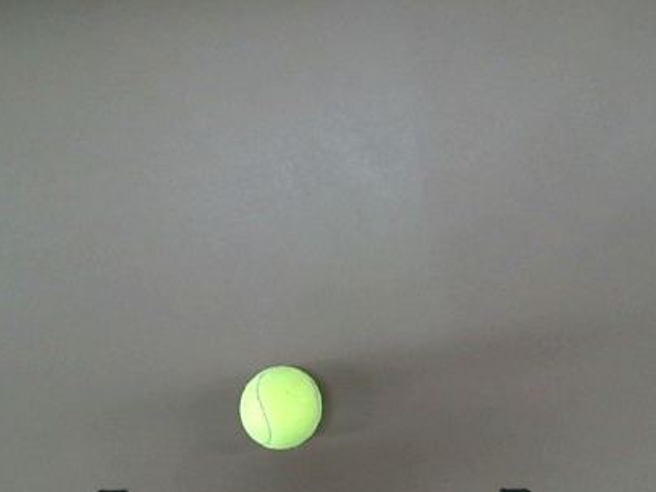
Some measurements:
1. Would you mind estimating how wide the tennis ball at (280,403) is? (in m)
0.064
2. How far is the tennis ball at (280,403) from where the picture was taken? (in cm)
48.9
